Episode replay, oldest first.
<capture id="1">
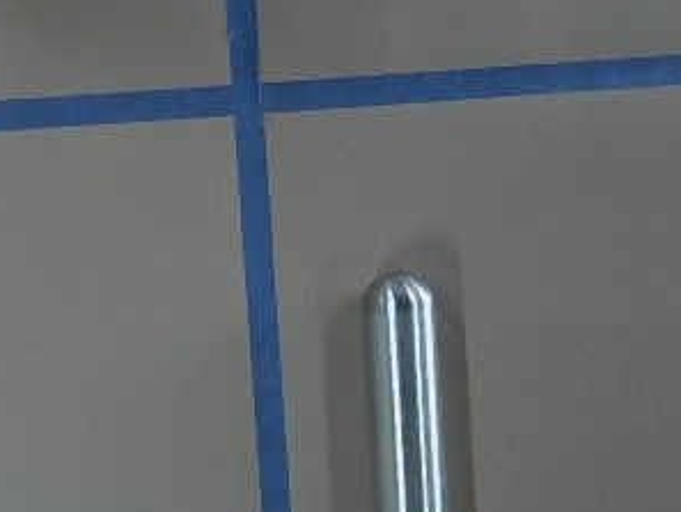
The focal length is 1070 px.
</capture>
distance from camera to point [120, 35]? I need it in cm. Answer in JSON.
{"estimate_cm": 34.1}
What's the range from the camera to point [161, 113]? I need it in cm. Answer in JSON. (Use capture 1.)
{"estimate_cm": 34.4}
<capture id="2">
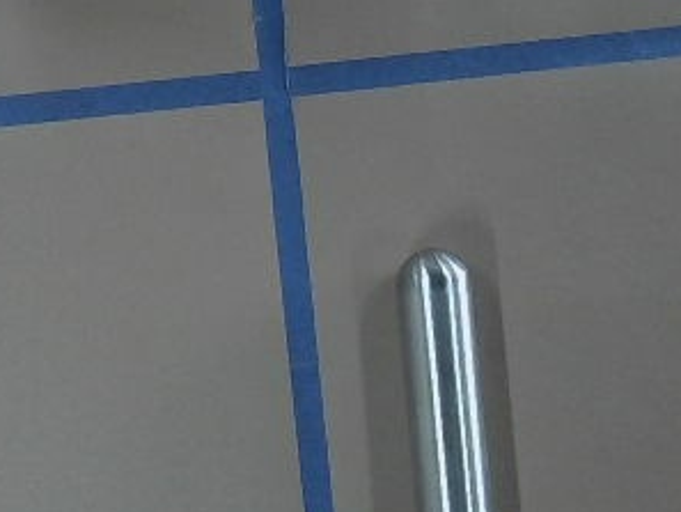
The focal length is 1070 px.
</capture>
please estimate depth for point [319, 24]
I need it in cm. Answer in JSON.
{"estimate_cm": 35.0}
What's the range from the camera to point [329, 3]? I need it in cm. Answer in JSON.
{"estimate_cm": 35.0}
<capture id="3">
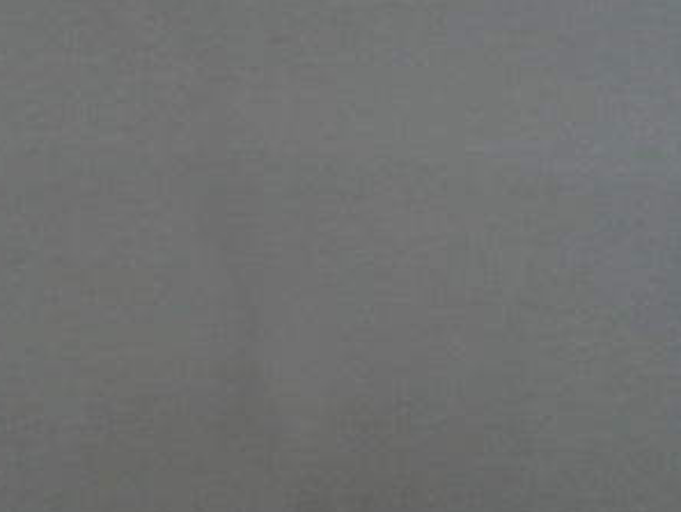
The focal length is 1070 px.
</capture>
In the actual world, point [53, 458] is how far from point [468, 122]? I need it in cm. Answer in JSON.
{"estimate_cm": 7.8}
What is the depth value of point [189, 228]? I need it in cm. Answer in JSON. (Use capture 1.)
{"estimate_cm": 34.7}
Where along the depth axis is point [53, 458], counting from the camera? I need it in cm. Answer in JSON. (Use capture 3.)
{"estimate_cm": 15.1}
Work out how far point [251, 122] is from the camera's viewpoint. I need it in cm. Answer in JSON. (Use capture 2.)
{"estimate_cm": 35.0}
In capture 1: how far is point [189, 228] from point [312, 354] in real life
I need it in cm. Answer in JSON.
{"estimate_cm": 5.9}
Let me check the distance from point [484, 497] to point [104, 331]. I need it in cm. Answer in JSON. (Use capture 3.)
{"estimate_cm": 6.1}
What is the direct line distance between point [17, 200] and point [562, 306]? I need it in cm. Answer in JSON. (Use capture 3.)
{"estimate_cm": 8.2}
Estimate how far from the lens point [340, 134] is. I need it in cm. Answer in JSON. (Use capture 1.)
{"estimate_cm": 35.1}
